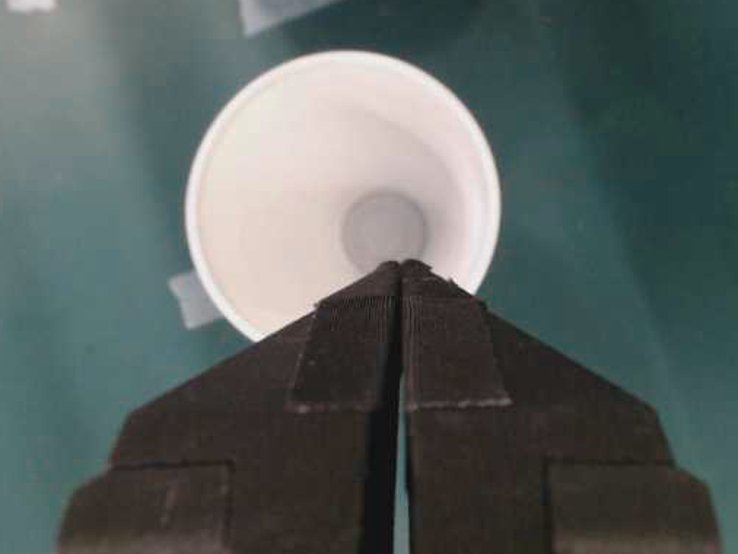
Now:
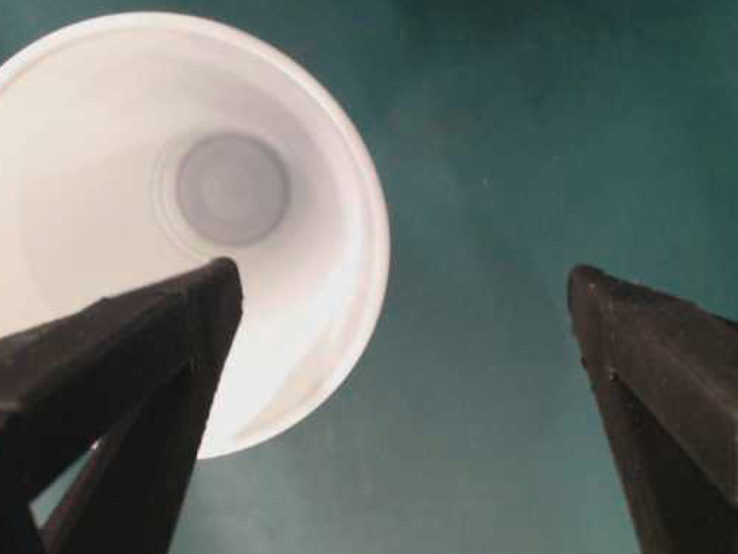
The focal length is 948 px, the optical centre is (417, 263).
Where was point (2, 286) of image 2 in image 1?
[227, 247]
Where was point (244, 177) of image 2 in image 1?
[394, 222]
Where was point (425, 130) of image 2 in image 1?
[534, 186]
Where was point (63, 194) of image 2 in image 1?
[267, 205]
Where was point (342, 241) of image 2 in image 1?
[469, 240]
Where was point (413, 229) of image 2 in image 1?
[526, 264]
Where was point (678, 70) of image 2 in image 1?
[736, 135]
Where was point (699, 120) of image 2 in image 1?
out of view
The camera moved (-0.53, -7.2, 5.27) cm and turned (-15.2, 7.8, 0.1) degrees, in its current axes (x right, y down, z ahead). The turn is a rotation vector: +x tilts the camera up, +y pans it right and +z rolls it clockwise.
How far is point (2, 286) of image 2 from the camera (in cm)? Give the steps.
Match in image 1: (227, 247)
Lens distortion: small
Without the rotation = (227, 247) rotated by (15.2, -7.8, -0.1) degrees = (76, -18)
Disparity in y = -18 - 286 = -304 px
Pixels from centre = -18 - 263 = -281 px
Depth = (focal length * move down - pixels from centre * move ahead) / disparity = (948 * (-7.2) - (-281) * 5.27) / (-304) = (-6825.6 - (-1480.87)) / (-304) = -5344.73 / (-304) = 17.6 cm
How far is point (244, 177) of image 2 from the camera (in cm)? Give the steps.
Match in image 1: (394, 222)
Lens distortion: small
Without the rotation = (394, 222) rotated by (15.2, -7.8, -0.1) degrees = (258, -42)
Disparity in y = -42 - 177 = -219 px
Pixels from centre = -42 - 263 = -305 px
Depth = (focal length * move down - pixels from centre * move ahead) / disparity = (948 * (-7.2) - (-305) * 5.27) / (-219) = (-6825.6 - (-1607.35)) / (-219) = -5218.25 / (-219) = 23.8 cm
